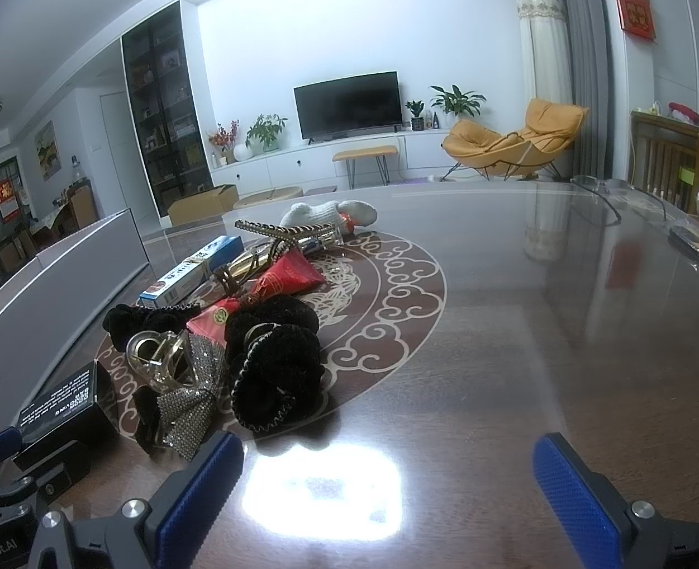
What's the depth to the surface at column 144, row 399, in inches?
Close to 6.2 inches.
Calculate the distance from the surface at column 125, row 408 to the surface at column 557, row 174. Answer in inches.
Close to 112.2 inches.
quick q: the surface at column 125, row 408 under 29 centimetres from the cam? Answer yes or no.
Yes.
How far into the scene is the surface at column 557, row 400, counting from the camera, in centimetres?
Around 15.2 centimetres.
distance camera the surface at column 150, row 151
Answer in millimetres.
Roughly 3172 millimetres.
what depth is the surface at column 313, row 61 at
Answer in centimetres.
Estimated at 263.1 centimetres.
